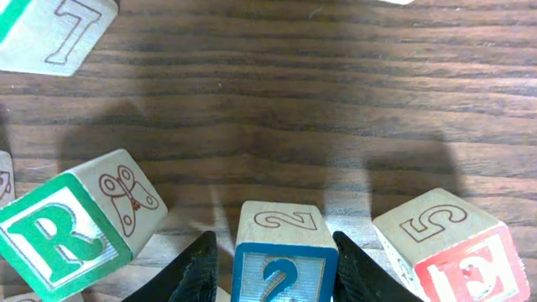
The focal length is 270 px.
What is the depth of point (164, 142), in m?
0.098
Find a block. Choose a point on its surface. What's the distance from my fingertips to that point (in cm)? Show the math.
Where the fingertips would meet: pixel (267, 247), depth ≈ 9.5 cm
Block: pixel (286, 251), depth ≈ 7.6 cm
Forward = object depth - fingertip depth = 7.6 - 9.5 = -1.9 cm
Right of the fingertips ≈ 0.5 cm
Down from the fingertips ≈ -0.6 cm
Straight-line distance = √(forward² + right² + down²) = √((-1.9)² + 0.5² + (-0.6)²) = 2.1 cm
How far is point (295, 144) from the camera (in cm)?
10.1
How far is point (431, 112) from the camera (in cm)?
10.1
